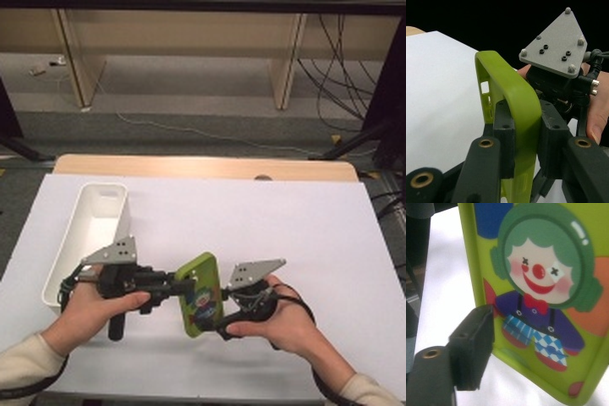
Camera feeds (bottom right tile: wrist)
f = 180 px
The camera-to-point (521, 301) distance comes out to 8 centimeters.
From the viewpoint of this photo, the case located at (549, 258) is 6 centimeters away.
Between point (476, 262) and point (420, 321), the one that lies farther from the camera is point (420, 321).
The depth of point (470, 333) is 7 centimeters.
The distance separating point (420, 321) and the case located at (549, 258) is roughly 20 centimeters.
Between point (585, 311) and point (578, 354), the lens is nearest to point (585, 311).
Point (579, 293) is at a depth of 6 centimeters.
